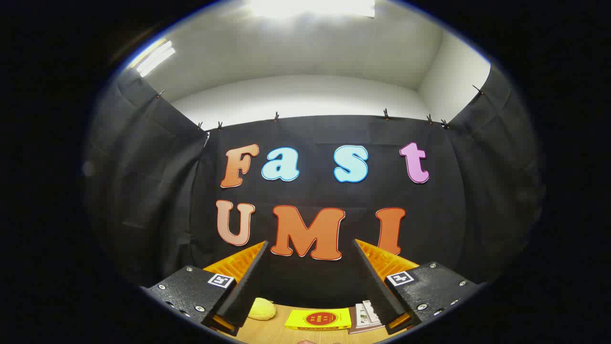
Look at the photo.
closest between the spot at pixel (379, 205) and the spot at pixel (194, 206):
The spot at pixel (379, 205)
depth excess of the spot at pixel (287, 88) over the spot at pixel (437, 155):
938mm
the spot at pixel (423, 96) depth (from camera):
1637mm
estimated depth of the spot at pixel (412, 132):
855mm
the spot at pixel (339, 180) z-depth:
816mm
